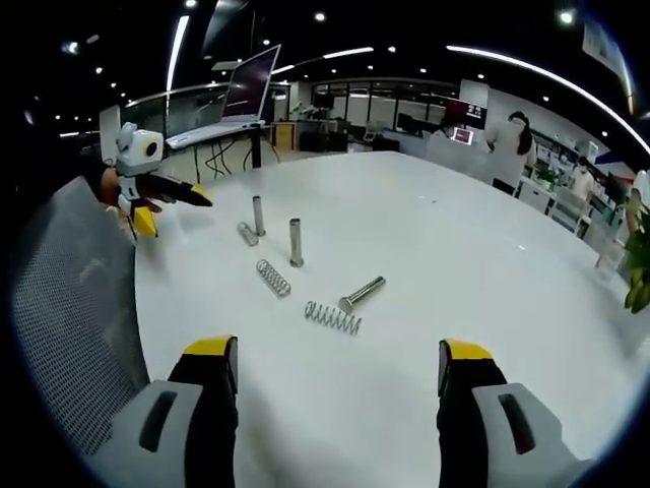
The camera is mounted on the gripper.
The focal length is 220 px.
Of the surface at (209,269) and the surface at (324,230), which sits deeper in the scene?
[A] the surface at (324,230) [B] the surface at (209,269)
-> A
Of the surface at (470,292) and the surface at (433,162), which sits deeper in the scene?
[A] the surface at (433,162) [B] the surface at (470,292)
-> A
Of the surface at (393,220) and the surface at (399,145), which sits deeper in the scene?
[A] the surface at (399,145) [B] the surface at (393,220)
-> A
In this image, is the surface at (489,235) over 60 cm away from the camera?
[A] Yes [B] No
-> B
